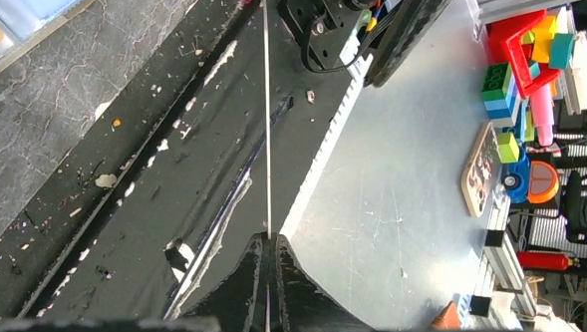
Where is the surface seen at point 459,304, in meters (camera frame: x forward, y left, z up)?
(0.571, -0.221, -0.184)

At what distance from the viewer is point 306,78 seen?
34.9 cm

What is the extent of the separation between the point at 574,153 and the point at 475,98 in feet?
11.012

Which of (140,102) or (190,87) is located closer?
(140,102)

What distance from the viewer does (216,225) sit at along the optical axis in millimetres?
273

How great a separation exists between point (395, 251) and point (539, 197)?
1.311 ft

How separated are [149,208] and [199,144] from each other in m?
0.053

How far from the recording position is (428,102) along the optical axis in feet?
1.736

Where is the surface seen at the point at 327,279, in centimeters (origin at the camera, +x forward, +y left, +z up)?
(36.0, -2.8, -9.6)

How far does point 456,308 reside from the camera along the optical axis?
22.24 inches

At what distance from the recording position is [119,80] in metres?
0.232

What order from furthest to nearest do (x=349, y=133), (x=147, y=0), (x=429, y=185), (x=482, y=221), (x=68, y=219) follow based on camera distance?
(x=482, y=221) → (x=429, y=185) → (x=349, y=133) → (x=147, y=0) → (x=68, y=219)

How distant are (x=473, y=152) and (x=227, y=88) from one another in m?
0.453

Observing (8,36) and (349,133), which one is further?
(349,133)

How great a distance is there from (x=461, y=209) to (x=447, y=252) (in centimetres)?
7.6

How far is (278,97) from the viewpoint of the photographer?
325 mm

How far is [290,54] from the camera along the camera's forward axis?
1.109 feet

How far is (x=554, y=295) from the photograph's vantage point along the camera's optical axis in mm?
4540

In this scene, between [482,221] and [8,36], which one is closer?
[8,36]

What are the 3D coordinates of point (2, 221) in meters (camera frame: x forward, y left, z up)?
(0.185, 0.130, -0.025)

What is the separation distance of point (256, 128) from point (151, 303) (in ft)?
0.448

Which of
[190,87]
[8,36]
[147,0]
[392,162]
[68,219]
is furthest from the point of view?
[392,162]

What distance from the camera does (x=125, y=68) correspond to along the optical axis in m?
0.235
